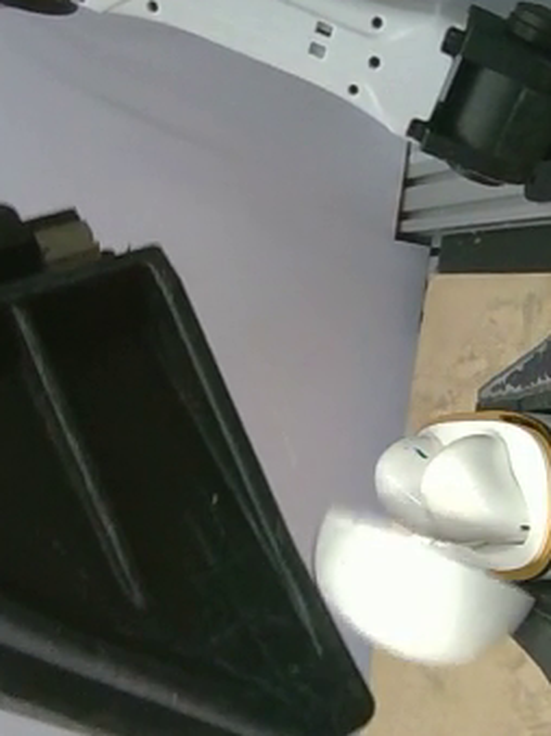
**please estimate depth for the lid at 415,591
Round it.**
4in

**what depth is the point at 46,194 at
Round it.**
27in

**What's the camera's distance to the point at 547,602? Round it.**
4in

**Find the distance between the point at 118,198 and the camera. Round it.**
28in

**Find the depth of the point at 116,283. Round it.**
5in

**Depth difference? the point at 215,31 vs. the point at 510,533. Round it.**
13in

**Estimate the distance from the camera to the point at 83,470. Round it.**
5in

